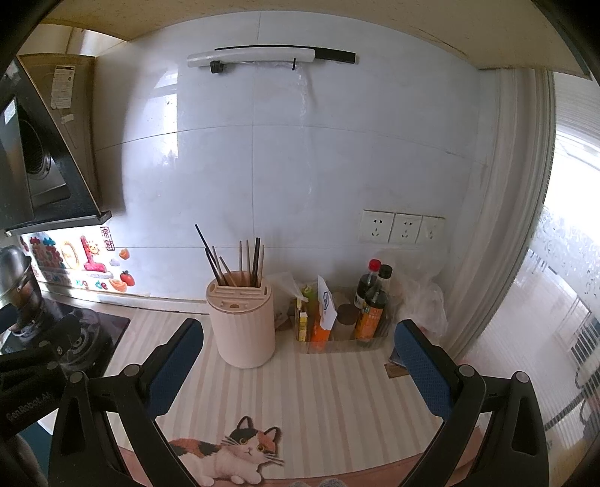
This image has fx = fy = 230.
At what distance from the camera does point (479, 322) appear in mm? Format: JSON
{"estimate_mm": 519}
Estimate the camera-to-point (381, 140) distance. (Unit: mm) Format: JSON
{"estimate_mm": 437}
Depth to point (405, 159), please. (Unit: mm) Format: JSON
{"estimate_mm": 462}
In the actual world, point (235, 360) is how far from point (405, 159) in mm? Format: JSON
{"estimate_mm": 606}
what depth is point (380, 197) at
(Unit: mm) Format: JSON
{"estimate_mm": 511}
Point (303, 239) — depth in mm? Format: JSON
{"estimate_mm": 552}
